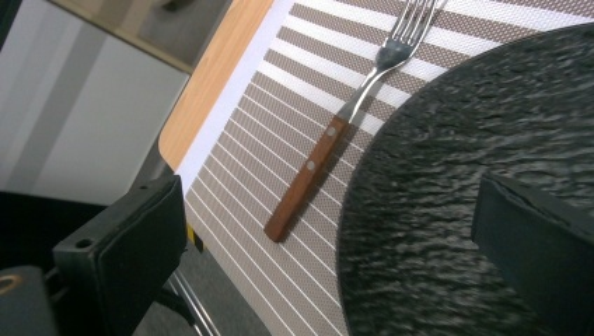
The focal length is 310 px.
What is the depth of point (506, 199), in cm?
7.7
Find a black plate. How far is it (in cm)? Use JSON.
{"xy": [500, 118], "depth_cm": 14.9}
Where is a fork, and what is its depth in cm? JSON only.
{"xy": [398, 46], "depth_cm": 20.3}
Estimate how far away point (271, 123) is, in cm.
25.3
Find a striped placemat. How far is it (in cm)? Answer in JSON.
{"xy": [315, 65], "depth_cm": 24.0}
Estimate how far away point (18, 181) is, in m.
1.041
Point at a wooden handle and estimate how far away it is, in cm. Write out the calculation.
Pixel: (310, 174)
Edge pixels: (271, 239), (343, 119)
Span in pixels = √((343 - 271)² + (239 - 119)²) = 140 px
Real span ≈ 9.8 cm
Distance from the camera = focal length × real span / span in pixels = 310 × 9.8 / 140 = 21.7 cm
